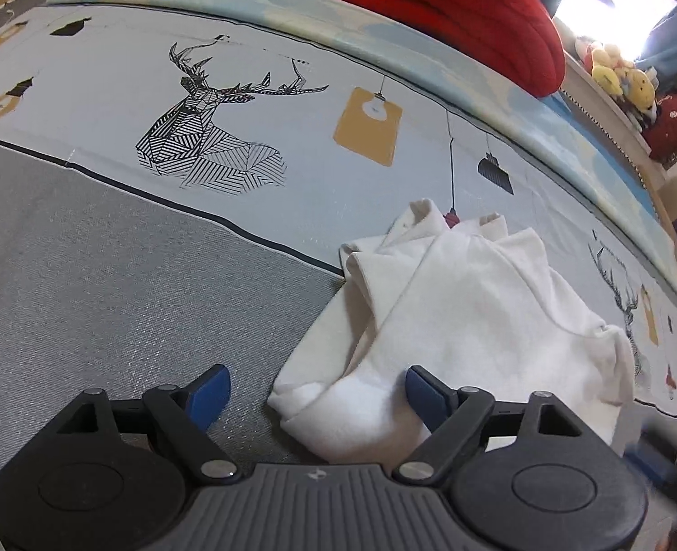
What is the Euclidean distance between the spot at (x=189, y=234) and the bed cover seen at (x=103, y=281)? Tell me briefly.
About 5.9 cm apart.
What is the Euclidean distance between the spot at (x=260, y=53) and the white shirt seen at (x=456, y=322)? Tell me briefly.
About 33.3 cm apart.
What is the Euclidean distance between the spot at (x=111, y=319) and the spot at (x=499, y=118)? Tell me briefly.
About 53.8 cm apart.
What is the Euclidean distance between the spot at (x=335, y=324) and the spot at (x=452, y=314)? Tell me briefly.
About 6.5 cm apart.
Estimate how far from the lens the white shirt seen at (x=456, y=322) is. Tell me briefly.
17.8 cm, roughly.
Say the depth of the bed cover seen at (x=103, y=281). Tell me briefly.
It's about 15.8 cm away.
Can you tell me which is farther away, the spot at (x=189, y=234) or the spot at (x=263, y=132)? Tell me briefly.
The spot at (x=263, y=132) is deeper.
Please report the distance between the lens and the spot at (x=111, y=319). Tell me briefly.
Looks like 15.1 cm.
